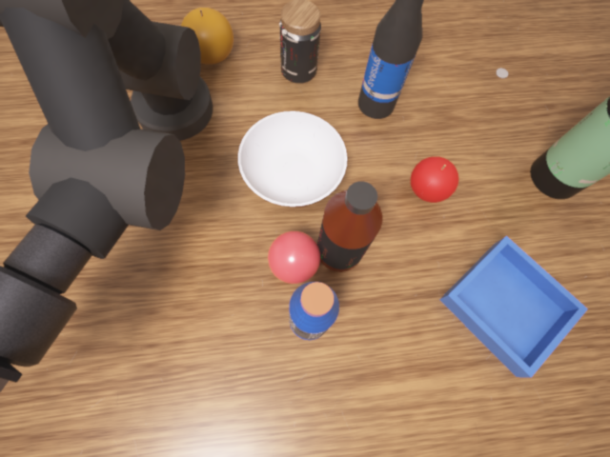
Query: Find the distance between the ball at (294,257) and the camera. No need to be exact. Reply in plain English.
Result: Maybe 45 centimeters.
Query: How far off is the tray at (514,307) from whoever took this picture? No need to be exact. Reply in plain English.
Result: I'd say 51 centimeters.
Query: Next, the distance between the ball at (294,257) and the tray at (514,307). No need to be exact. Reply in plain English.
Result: ~30 centimeters
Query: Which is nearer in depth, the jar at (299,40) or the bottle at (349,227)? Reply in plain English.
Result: The bottle is closer to the camera.
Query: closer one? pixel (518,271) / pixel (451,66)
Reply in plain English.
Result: Pixel (518,271), by the look of it.
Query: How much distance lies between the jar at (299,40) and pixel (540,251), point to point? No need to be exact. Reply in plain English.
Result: approx 45 centimeters
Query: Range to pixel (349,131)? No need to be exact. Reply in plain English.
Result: Its depth is about 60 centimeters.
